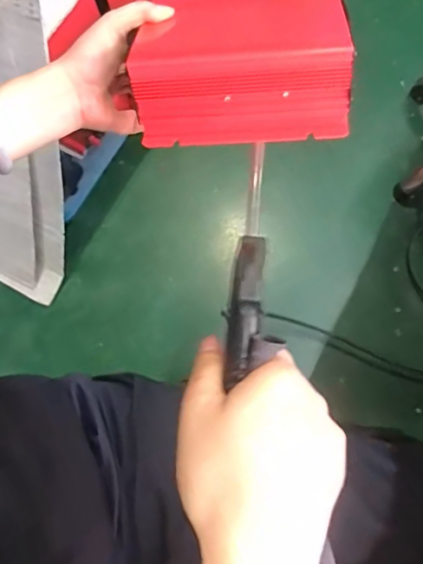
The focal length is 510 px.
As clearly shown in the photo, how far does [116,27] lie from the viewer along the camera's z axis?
0.402 m

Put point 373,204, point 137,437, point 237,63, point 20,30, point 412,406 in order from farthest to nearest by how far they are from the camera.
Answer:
point 373,204 → point 412,406 → point 20,30 → point 137,437 → point 237,63

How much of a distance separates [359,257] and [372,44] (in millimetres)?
536

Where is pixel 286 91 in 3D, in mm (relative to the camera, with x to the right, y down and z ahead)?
(58, -149, 381)

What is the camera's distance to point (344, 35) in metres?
0.361

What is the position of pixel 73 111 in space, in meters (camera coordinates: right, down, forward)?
(-0.115, -0.144, 0.411)

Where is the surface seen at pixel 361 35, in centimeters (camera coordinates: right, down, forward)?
(36.7, -60.7, 118.6)

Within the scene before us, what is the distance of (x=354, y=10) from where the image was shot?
46.99 inches

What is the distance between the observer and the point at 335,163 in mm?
1183

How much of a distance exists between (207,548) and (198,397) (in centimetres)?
6.4

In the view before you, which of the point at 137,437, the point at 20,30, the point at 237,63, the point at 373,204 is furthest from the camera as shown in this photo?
the point at 373,204

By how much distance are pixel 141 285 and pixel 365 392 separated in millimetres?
497

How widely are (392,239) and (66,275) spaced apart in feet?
2.303

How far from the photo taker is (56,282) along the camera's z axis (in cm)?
106.7

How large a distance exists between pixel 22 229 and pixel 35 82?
0.623 m

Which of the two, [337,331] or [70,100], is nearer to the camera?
[70,100]

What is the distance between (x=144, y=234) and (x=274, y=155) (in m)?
0.371

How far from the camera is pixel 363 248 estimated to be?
1099mm

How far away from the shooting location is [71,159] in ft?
3.378

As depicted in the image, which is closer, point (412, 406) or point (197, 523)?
point (197, 523)

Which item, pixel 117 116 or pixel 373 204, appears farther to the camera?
pixel 373 204

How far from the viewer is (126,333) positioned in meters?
1.067

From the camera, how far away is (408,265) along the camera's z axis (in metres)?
1.063
